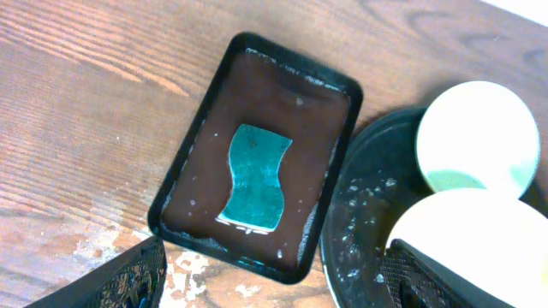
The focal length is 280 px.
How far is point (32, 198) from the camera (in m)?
0.30
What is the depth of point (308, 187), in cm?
36.4
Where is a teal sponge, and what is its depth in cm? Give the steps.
Location: (254, 176)
Edges: (248, 228), (264, 130)
Apparent span = √((264 - 248)² + (228 - 130)²) = 99 px
True span ≈ 12.4 cm
Depth = focal length × true span / apparent span = 280 × 12.4 / 99 = 35.1 cm
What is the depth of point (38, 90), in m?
0.33
